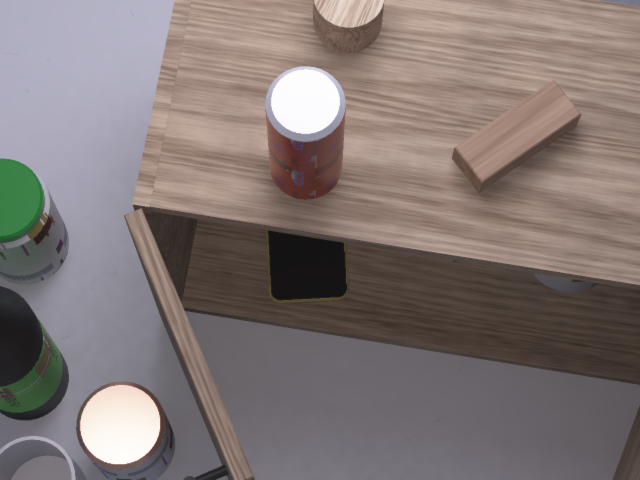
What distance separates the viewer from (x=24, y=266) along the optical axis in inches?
57.50

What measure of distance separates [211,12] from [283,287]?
1.076 feet

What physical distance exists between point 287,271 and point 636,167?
1.288ft

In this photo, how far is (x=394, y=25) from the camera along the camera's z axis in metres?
1.255

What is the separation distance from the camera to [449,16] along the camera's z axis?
4.125ft

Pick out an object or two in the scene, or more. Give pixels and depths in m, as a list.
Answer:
- can (305,132): 1.088 m

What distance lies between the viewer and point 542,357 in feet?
4.894

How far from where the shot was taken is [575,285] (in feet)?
4.853

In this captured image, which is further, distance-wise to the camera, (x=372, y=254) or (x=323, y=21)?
(x=372, y=254)

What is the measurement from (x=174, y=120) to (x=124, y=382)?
0.264 m

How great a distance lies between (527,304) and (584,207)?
0.990 ft

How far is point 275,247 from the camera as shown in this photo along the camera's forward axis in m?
1.511

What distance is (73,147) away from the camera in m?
1.559

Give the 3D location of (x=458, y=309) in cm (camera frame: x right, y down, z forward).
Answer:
(12.5, 6.3, 150.4)

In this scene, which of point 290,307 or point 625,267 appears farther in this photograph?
point 290,307

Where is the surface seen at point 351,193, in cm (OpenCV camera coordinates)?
(2.3, -3.4, 121.7)

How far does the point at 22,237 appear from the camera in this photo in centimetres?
140.2
